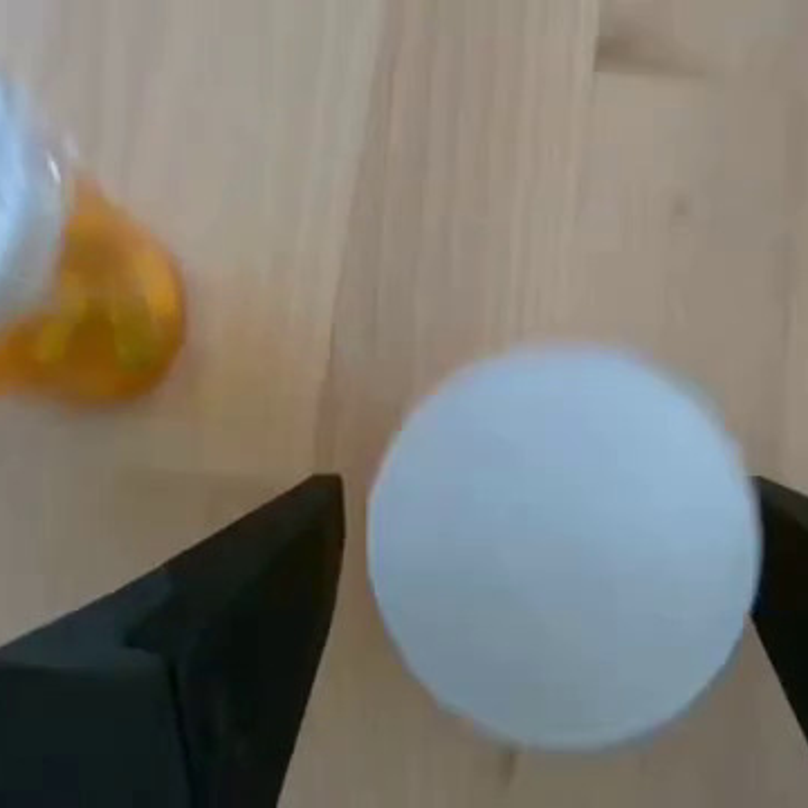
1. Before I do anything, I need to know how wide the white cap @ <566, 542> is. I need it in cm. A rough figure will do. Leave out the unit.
4
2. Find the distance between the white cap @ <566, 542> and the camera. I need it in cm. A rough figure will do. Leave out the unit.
8
